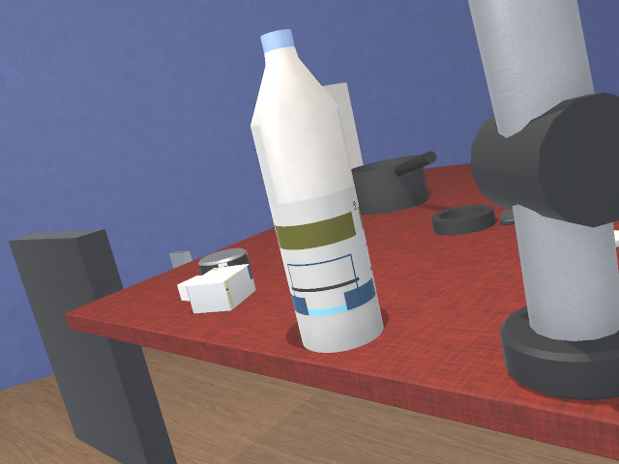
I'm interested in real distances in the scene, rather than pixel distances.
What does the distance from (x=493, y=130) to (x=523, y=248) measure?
0.295ft

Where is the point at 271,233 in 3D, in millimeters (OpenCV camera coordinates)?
(-86, 3, 1213)

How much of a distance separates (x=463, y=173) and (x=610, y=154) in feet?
3.681

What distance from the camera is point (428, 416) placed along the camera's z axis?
1903mm

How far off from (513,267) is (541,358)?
0.296 metres

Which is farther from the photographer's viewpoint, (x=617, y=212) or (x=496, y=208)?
(x=496, y=208)

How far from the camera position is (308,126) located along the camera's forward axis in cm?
48.9

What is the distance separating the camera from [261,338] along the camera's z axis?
611 millimetres

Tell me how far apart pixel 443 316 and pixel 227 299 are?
0.992 ft

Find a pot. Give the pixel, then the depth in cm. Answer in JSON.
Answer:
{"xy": [392, 184], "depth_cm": 113.1}

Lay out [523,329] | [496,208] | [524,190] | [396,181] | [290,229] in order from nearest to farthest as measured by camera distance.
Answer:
[524,190] < [523,329] < [290,229] < [496,208] < [396,181]

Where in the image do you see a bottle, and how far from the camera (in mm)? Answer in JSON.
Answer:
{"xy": [313, 203], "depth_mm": 501}

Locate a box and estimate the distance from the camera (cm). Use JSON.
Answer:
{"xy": [221, 289], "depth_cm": 72.9}

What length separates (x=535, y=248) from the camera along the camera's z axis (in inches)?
15.01

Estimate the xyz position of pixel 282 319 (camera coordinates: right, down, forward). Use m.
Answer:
(-0.032, 0.107, 0.656)

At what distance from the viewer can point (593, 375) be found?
14.19 inches

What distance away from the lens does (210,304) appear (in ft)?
2.436

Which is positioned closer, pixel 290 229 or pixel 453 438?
pixel 290 229

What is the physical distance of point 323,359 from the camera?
20.63 inches

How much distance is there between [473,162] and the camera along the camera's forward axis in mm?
417
